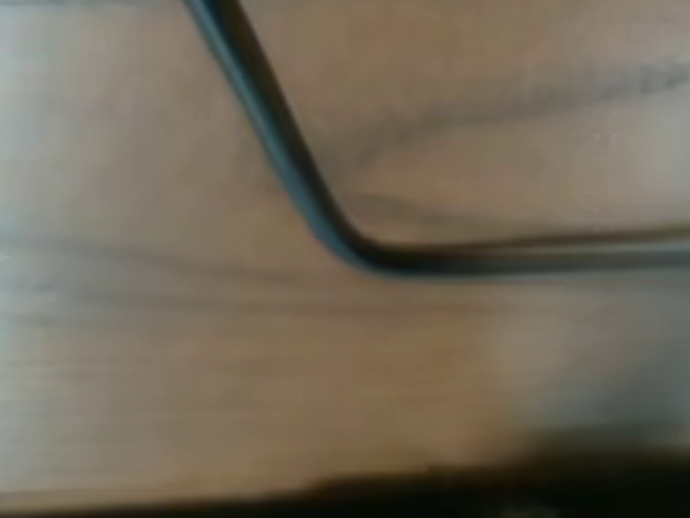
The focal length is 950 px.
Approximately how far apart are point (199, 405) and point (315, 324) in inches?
1.67

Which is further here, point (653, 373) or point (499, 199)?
point (653, 373)

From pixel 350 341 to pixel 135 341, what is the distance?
5.6 cm

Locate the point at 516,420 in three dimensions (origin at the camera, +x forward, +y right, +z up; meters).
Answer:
(0.311, 0.054, -0.052)

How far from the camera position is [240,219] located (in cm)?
18.5

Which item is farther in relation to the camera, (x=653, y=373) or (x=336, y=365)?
(x=653, y=373)

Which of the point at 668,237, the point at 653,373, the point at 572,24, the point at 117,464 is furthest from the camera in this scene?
the point at 653,373

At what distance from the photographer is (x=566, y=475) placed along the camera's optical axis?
1.227ft

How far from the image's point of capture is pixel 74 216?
17.0cm

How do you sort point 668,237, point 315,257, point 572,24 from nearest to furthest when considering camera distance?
1. point 572,24
2. point 315,257
3. point 668,237

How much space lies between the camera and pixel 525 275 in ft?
0.770

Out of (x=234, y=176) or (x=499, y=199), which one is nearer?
(x=234, y=176)

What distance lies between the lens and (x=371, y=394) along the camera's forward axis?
266mm

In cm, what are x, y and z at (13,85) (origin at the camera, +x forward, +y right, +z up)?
(14.1, -5.1, 2.7)

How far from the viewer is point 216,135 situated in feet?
0.537

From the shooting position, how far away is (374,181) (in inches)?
7.39

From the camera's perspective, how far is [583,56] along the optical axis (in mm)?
174

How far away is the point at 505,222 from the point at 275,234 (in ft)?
0.176

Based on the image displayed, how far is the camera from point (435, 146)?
0.184 meters

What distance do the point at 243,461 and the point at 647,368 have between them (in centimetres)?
12.8

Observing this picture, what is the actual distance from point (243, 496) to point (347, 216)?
0.472 ft

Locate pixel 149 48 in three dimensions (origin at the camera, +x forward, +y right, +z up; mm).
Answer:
(143, -30, 33)

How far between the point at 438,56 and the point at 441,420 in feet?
0.516
